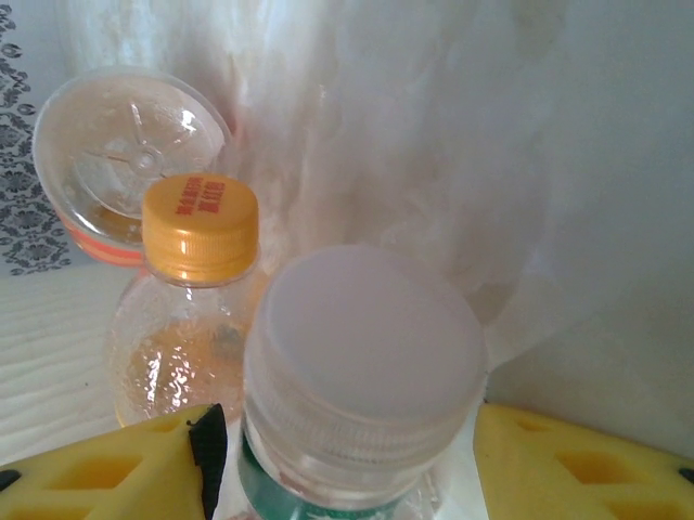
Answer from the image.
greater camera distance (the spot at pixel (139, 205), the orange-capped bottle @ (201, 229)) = the spot at pixel (139, 205)
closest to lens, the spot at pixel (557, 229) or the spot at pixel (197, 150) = the spot at pixel (557, 229)
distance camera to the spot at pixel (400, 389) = 6.3 cm
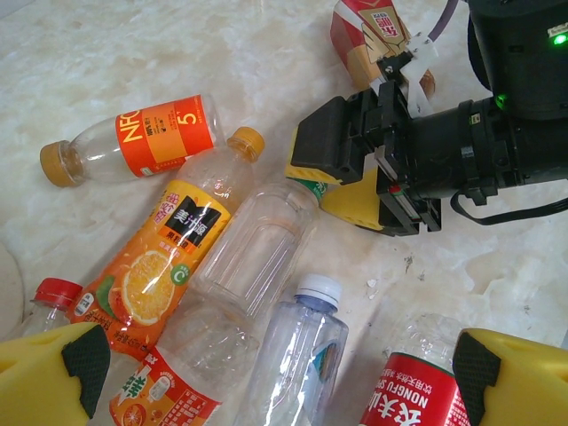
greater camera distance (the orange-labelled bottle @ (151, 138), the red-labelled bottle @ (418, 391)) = the orange-labelled bottle
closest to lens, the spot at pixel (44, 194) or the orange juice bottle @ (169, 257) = the orange juice bottle @ (169, 257)
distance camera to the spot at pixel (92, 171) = 31.4 cm
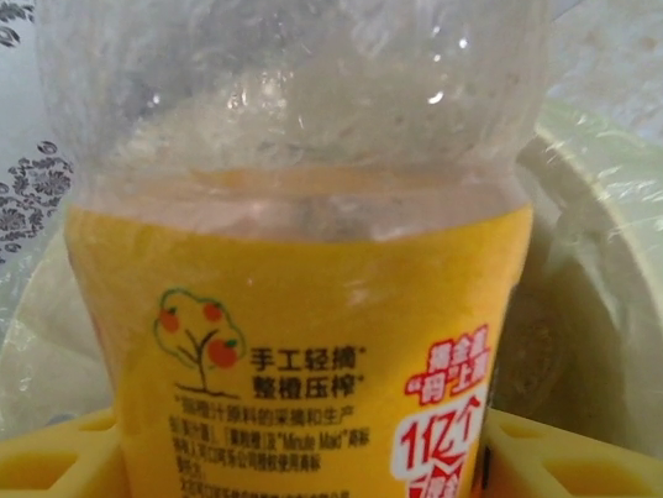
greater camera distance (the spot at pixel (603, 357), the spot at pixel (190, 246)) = the spot at pixel (603, 357)
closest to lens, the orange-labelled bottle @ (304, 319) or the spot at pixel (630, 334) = the orange-labelled bottle @ (304, 319)
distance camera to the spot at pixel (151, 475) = 6.0 cm
